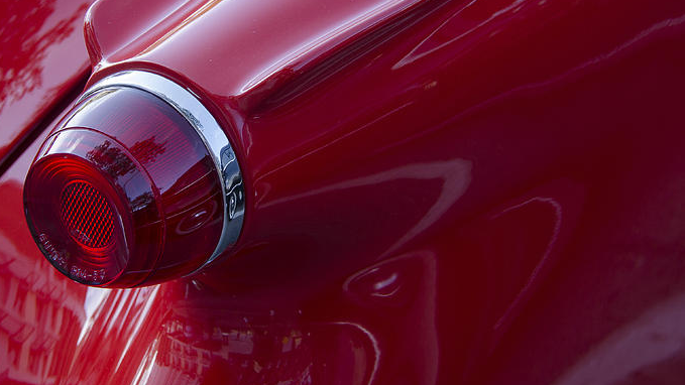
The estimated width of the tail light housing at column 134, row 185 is 10.3 centimetres.
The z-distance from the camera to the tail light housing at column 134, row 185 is 64.6 centimetres.
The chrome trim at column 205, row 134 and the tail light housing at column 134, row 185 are 4.3 centimetres apart.
